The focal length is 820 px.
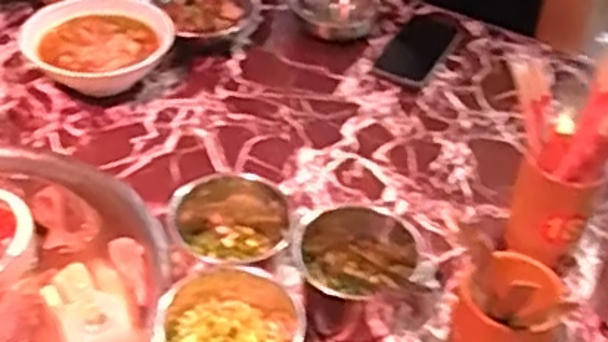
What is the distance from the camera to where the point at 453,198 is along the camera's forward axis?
0.93m

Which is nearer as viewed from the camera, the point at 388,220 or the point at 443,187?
the point at 388,220

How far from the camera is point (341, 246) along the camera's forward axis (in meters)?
0.82

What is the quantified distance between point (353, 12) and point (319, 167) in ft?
1.01

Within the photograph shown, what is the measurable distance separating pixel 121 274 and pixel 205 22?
40.2 cm

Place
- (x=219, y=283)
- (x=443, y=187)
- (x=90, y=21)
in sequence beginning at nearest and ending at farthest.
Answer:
(x=219, y=283) < (x=443, y=187) < (x=90, y=21)

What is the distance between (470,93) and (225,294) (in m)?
0.49

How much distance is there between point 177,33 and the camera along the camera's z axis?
1.05m

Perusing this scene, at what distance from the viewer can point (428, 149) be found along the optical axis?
39.24 inches

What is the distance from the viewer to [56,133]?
983 mm

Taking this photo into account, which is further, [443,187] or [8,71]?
[8,71]

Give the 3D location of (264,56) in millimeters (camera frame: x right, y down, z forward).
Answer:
(-53, -156, 1122)

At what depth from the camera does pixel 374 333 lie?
775mm

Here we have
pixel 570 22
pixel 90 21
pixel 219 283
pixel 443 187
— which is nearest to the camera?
pixel 219 283

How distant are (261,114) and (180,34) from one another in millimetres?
154

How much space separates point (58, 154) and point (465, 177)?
0.47 meters

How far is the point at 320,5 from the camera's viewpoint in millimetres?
1181

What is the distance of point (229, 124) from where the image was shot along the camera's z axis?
1.00 m

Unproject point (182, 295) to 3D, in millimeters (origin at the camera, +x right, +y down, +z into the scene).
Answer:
(-107, 110, 725)

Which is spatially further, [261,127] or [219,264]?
[261,127]

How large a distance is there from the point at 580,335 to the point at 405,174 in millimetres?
273

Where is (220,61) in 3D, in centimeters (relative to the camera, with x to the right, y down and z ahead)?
(-11.2, -14.8, 110.9)

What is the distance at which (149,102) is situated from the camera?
1.03 m
